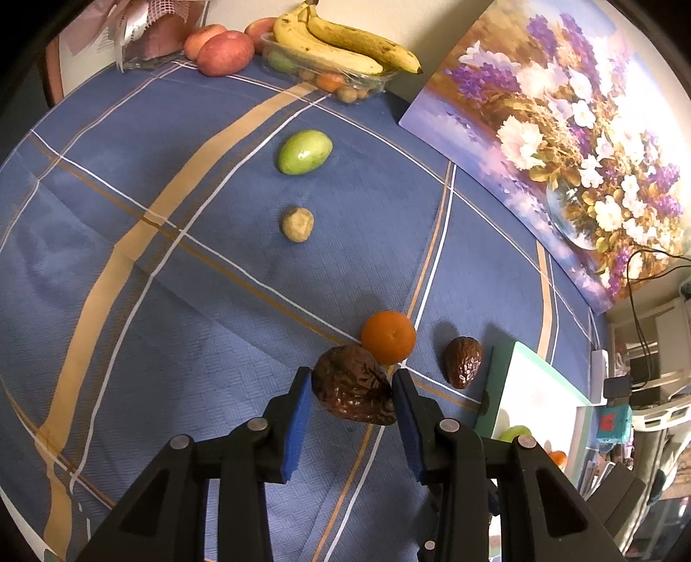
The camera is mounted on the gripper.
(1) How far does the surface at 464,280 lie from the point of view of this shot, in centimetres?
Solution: The surface at 464,280 sits about 24.7 centimetres away.
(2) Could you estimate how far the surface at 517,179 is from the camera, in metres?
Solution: I'd estimate 0.293 metres.
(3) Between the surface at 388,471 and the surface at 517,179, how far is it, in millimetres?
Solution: ~391 millimetres
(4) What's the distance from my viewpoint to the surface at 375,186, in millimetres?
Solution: 238 millimetres, roughly.
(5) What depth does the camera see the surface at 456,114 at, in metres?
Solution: Approximately 0.257 metres.
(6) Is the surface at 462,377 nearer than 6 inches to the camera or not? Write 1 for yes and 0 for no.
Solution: 0
